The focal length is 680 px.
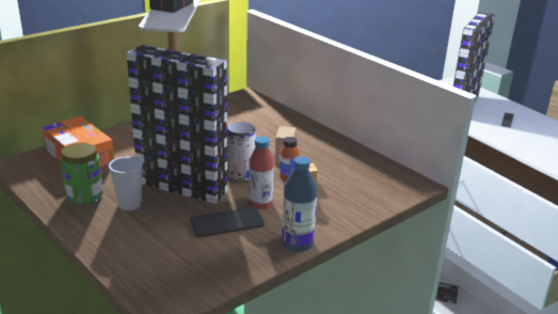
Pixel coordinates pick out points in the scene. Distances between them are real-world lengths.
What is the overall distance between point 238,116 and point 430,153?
0.54 m

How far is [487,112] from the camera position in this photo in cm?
221.3

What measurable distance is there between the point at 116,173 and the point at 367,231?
1.707 ft

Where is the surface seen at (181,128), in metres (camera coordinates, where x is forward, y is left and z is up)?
(1.384, 0.199, 0.058)

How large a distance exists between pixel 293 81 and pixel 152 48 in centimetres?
54.9

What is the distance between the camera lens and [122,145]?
165.5 centimetres

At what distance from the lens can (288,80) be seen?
1859 millimetres

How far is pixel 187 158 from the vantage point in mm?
1413

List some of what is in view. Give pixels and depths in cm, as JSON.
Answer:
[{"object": "bottle", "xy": [260, 175], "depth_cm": 138.4}, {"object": "box", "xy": [179, 121], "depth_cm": 137.8}, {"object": "phone", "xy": [226, 221], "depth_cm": 136.4}, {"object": "jar", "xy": [81, 173], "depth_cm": 137.6}]

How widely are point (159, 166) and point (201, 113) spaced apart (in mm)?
179

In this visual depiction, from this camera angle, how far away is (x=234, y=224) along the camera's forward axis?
4.445 feet

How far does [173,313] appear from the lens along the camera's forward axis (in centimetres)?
112.9

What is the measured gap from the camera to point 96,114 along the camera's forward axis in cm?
183.4

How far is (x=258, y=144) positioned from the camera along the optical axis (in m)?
1.36

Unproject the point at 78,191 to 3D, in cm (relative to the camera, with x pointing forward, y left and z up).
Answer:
(139.4, 41.6, -7.2)
